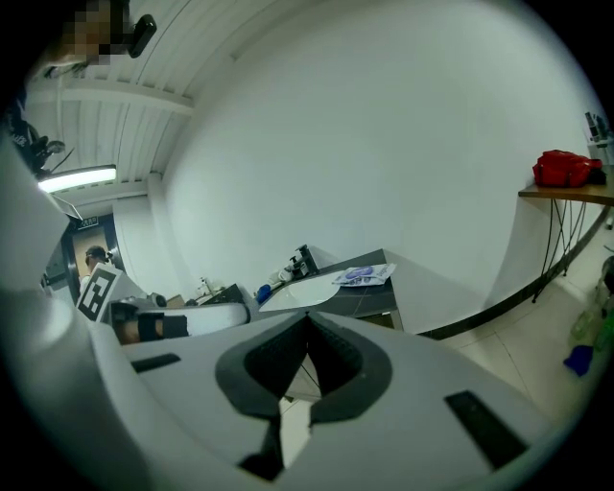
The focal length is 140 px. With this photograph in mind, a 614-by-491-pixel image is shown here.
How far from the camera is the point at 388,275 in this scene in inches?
15.64

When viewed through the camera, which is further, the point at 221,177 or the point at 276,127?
the point at 221,177

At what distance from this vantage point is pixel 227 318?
0.11 metres

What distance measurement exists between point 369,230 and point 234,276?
1.20 meters

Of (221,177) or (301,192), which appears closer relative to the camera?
(301,192)

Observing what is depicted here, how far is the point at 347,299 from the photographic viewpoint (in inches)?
16.49

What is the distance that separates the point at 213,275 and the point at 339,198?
1.52 m

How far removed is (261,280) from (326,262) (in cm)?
58.1

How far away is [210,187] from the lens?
3.722 ft

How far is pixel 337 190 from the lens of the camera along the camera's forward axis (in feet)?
2.36

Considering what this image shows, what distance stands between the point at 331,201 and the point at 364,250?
31.2 centimetres

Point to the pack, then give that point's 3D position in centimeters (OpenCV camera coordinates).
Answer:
[365, 275], at (18.8, 10.7, 44.7)

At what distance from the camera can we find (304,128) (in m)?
0.70

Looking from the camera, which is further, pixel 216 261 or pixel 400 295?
pixel 216 261

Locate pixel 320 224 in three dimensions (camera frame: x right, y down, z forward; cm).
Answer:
(7.5, -10.2, 80.1)

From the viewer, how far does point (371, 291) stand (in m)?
0.40

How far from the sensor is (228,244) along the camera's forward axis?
1.18 metres

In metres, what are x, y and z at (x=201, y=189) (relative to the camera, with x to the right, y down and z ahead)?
(-1.045, -0.532, 1.201)
